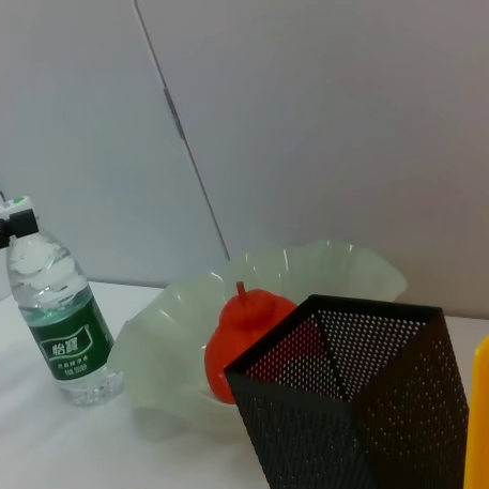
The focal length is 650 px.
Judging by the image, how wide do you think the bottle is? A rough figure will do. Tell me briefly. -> 56 millimetres, roughly.
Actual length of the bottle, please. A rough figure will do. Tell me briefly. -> Probably 158 millimetres.
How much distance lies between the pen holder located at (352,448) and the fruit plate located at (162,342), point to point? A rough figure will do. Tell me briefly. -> About 282 millimetres apart.
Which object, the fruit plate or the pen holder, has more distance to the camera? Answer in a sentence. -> It's the fruit plate.
